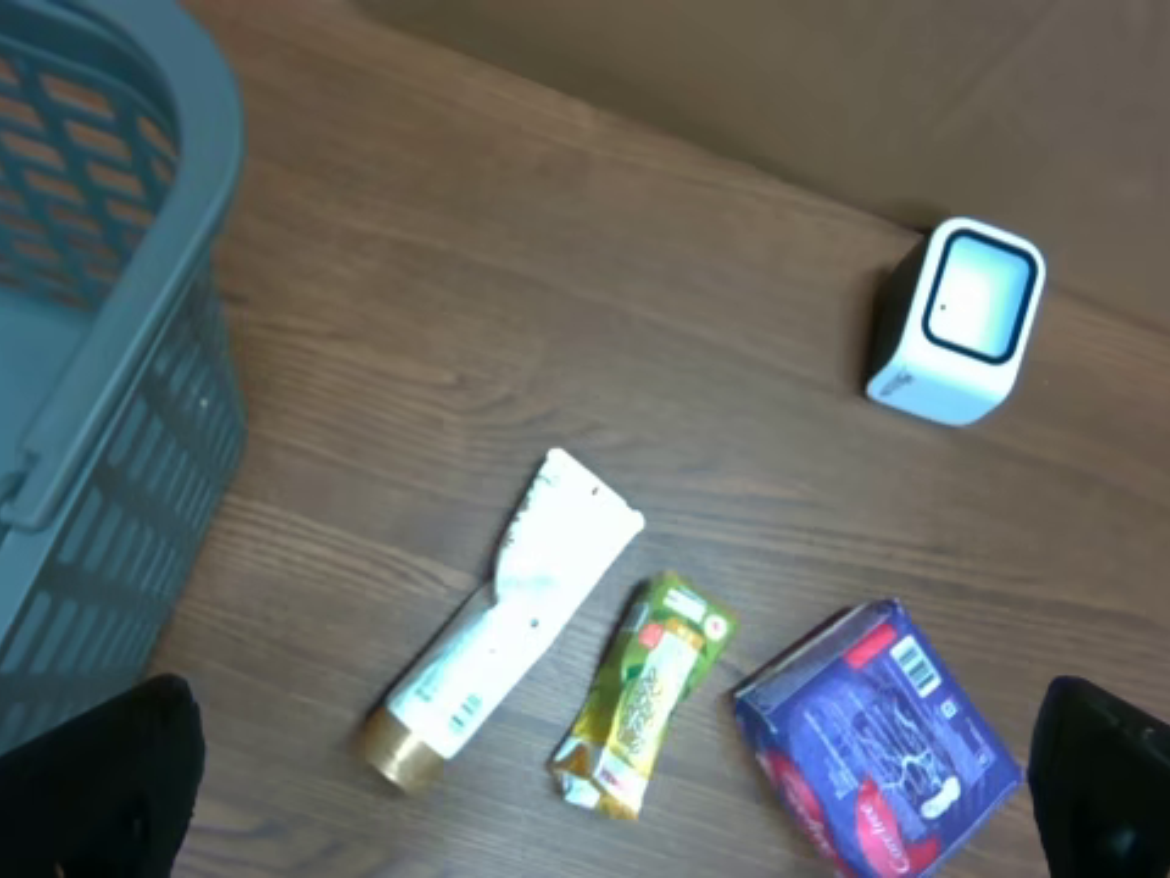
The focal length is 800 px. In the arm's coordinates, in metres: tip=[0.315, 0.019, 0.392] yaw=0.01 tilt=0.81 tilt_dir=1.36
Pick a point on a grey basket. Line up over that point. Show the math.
Grey basket: pixel (32, 423)
Spot straight below the gripper: (444, 713)
Offset right in the image ≈ -0.124 m
Offset up in the image ≈ 0.071 m
Image right, in the arm's axes = (cos(yaw), sin(yaw)) = (cos(0.01), sin(0.01)) = (1.000, 0.010)
Image up, in the arm's axes = (-sin(yaw), cos(yaw)) = (-0.010, 1.000)
Move = offset right × image right + offset up × image up = -0.124 × (1.000, 0.010) + 0.071 × (-0.010, 1.000) = (-0.125, 0.070) m
Goal = tip + move = (0.315, 0.019) + (-0.125, 0.070) = (0.190, 0.089) m
Length of the move = √((-0.125)² + 0.070²) = 0.143 m
Lined up before moving (within 0.02 m)? 0.143 ≥ 0.02, so no
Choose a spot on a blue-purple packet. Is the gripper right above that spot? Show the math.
Blue-purple packet: pixel (883, 757)
Spot straight below the gripper: (444, 713)
Offset right in the image ≈ 0.248 m
Offset up in the image ≈ -0.020 m
Image right, in the arm's axes = (cos(yaw), sin(yaw)) = (cos(0.01), sin(0.01)) = (1.000, 0.010)
Image up, in the arm's axes = (-sin(yaw), cos(yaw)) = (-0.010, 1.000)
Move = offset right × image right + offset up × image up = 0.248 × (1.000, 0.010) + (-0.020) × (-0.010, 1.000) = (0.248, -0.018) m
Goal = tip + move = (0.315, 0.019) + (0.248, -0.018) = (0.563, 0.001) m
Length of the move = √(0.248² + (-0.018)²) = 0.249 m
Lined up (within 0.02 m)? 0.249 ≥ 0.02, so no
